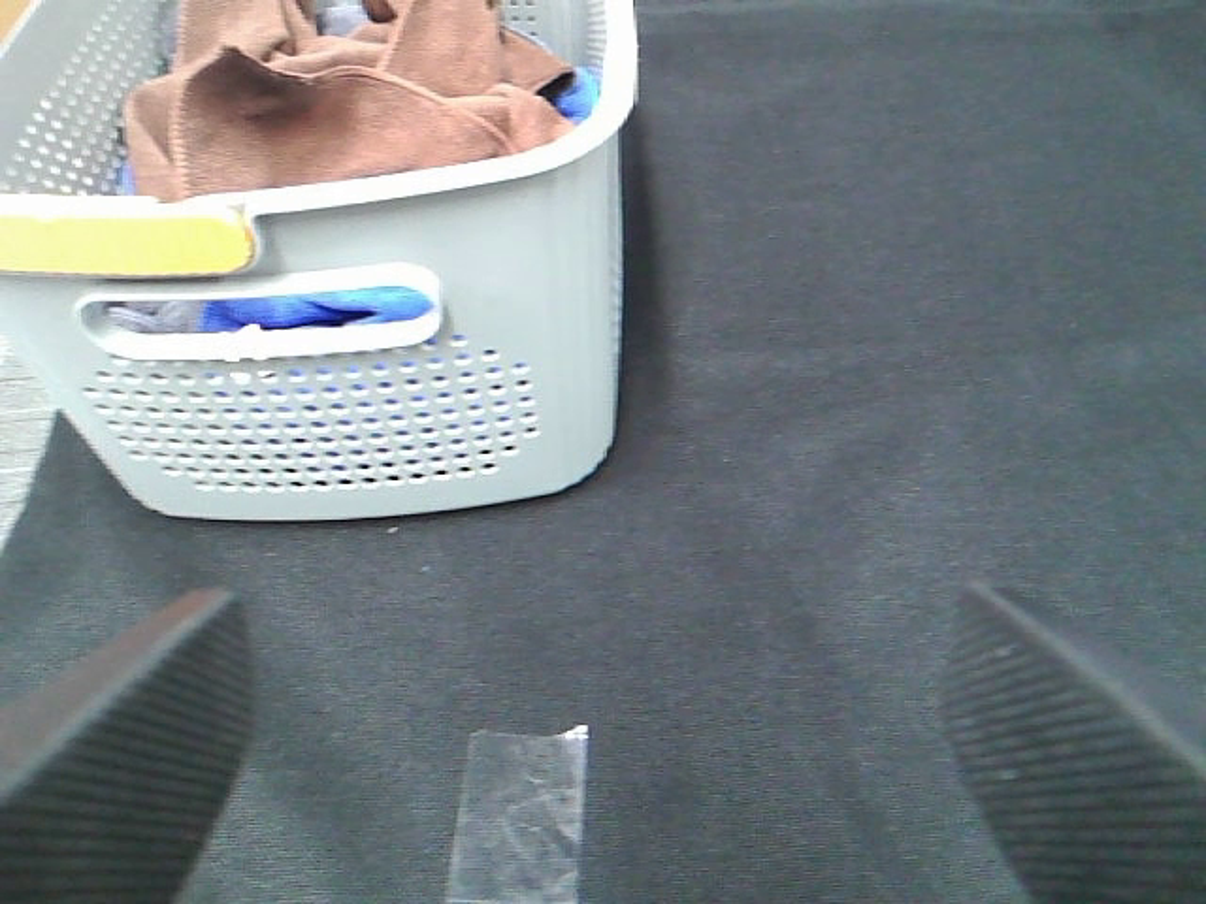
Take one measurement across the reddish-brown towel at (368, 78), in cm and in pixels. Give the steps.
True size ≈ 23.6 cm
Edge pixels: (125, 107), (555, 56)
Size in the image = √((555 − 125)² + (107 − 56)²) = 433 px
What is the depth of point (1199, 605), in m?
0.38
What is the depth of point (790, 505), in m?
0.43
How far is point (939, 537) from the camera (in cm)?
41.2
